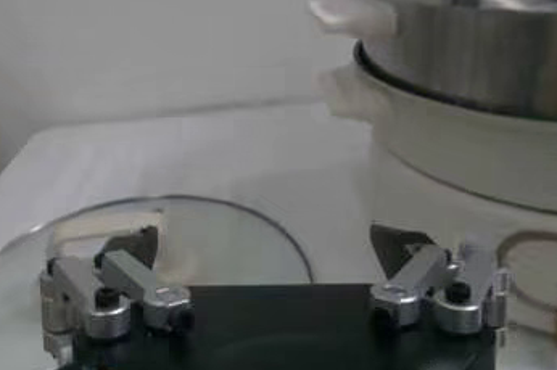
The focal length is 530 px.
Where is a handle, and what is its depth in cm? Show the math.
Pixel: (356, 16)
Opposite edges: (311, 12), (395, 12)
Size in pixels = 395 − 311 = 84 px
Real size ≈ 5.6 cm
Depth = focal length × real size / size in pixels = 530 × 5.6 / 84 = 35.3 cm
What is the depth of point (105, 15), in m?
0.693
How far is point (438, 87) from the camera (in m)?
0.306
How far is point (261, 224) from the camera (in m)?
0.466
